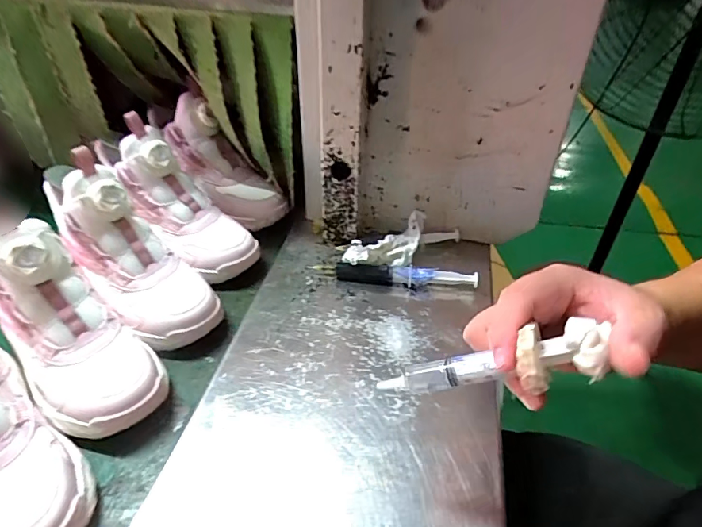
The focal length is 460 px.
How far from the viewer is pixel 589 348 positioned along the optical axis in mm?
232

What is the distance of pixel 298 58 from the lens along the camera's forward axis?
0.470m

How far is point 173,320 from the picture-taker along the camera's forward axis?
436 millimetres

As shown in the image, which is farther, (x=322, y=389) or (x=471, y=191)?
(x=471, y=191)

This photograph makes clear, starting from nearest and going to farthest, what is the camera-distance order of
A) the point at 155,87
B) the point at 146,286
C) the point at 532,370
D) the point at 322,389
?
1. the point at 532,370
2. the point at 322,389
3. the point at 146,286
4. the point at 155,87

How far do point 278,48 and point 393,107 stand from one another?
13.3cm

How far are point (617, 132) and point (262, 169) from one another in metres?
1.028

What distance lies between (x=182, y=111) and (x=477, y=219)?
1.253 ft

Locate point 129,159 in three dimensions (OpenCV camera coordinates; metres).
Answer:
(-0.238, -0.112, 0.497)

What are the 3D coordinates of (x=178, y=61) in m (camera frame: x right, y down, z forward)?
(-0.201, -0.234, 0.535)

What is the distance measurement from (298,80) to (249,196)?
0.169 metres

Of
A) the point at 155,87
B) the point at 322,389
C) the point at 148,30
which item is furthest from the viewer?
the point at 155,87

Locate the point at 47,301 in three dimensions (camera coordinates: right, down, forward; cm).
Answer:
(-24.6, 3.1, 37.4)

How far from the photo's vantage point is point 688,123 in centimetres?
105.3

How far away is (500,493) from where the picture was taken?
316 millimetres

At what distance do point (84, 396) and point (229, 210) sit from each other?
0.287m

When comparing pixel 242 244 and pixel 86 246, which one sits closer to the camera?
pixel 86 246

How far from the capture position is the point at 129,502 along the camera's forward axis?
34.1cm

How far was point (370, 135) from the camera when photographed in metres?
0.487

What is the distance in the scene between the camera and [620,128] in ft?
3.887

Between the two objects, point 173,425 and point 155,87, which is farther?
point 155,87

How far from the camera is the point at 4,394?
0.326 metres

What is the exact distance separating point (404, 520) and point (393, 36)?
392 millimetres
